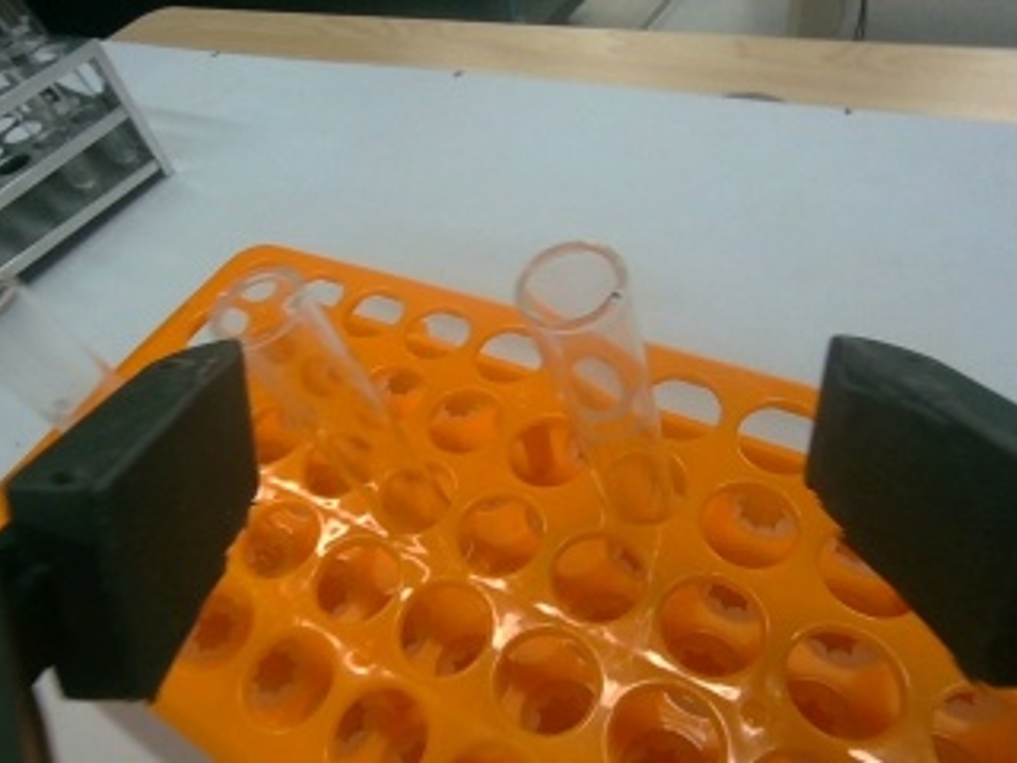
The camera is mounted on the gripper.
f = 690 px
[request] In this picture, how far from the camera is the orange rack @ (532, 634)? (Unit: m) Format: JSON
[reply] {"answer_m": 0.131}
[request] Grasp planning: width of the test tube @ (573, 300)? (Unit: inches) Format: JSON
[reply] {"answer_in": 0.5}
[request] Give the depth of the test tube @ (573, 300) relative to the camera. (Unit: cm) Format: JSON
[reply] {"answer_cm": 9.6}
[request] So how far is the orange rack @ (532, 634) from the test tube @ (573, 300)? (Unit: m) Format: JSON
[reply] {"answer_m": 0.069}
